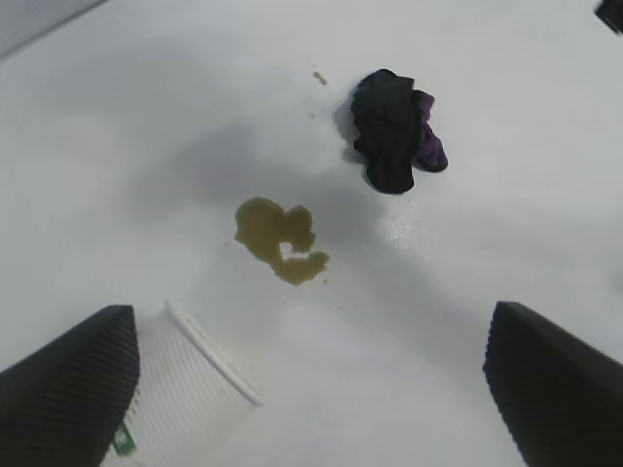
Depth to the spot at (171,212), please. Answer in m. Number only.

0.405

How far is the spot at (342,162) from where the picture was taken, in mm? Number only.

465

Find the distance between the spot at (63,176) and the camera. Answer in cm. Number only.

38.9

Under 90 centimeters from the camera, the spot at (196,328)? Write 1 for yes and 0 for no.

1

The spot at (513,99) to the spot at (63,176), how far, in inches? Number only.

17.2

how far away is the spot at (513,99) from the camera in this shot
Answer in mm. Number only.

532

